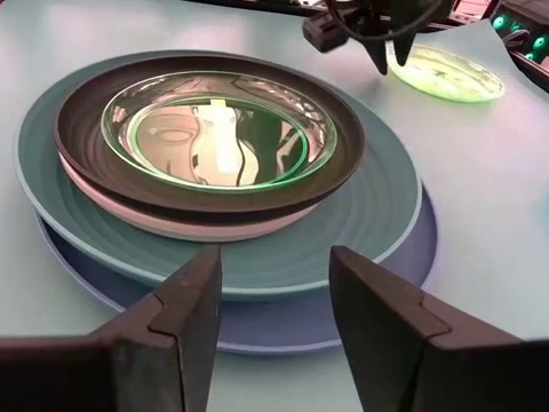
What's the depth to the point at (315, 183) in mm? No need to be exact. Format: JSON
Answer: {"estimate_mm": 217}
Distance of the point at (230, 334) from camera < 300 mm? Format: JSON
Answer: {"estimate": true}
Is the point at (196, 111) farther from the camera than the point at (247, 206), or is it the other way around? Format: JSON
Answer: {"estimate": "point at (196, 111)"}
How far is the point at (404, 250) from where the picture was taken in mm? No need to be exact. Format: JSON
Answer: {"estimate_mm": 257}
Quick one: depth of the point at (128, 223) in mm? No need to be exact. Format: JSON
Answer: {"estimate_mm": 209}
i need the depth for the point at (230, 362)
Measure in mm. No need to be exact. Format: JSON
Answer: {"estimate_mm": 185}
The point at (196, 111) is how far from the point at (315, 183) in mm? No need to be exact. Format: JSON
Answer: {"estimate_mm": 114}
